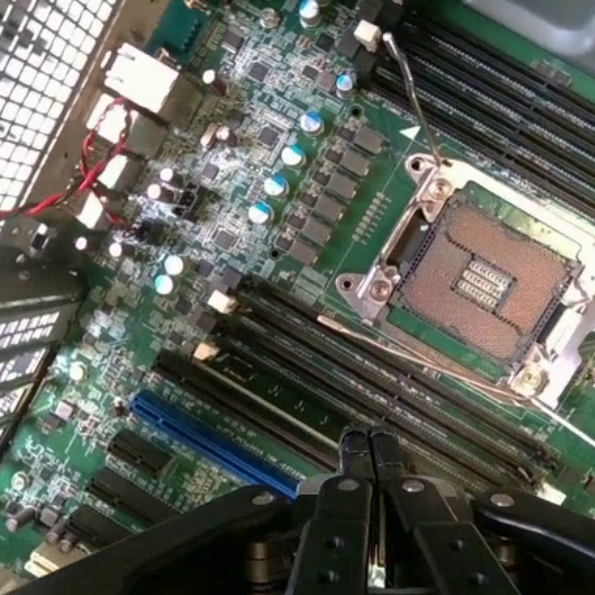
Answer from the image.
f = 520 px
* **the bare processor socket breadth (meters):** 0.06
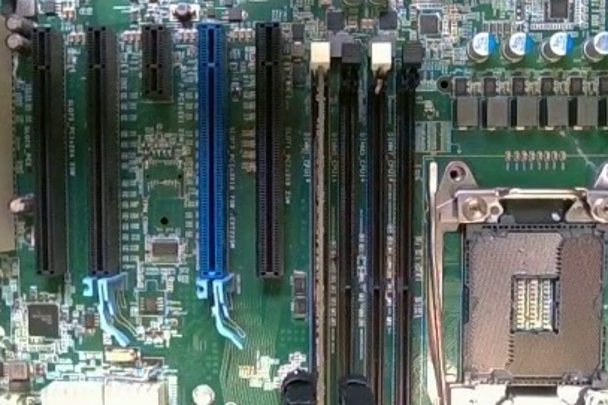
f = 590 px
* **the empty CPU socket breadth (meters):** 0.05
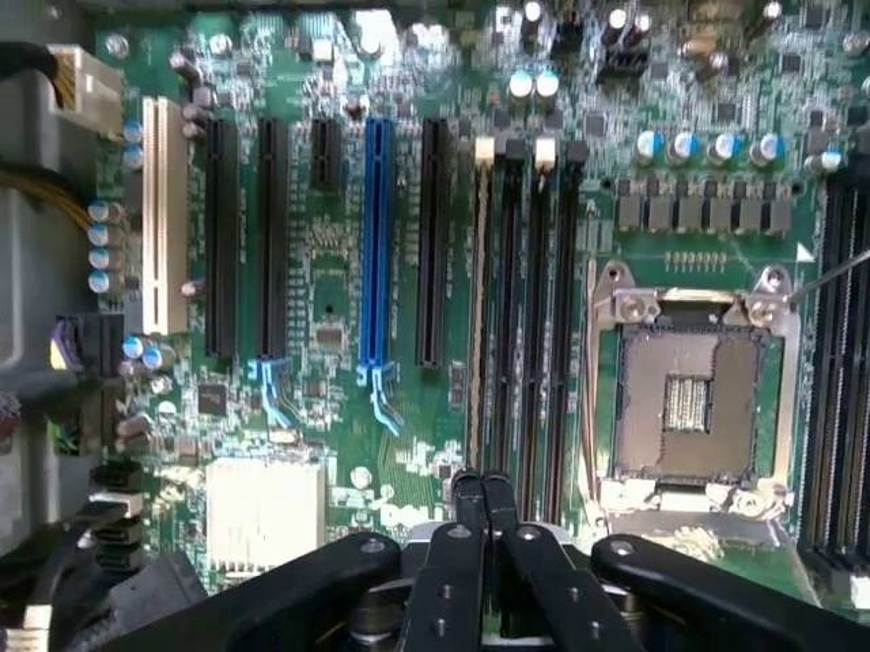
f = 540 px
* **the empty socket breadth (meters):** 0.05
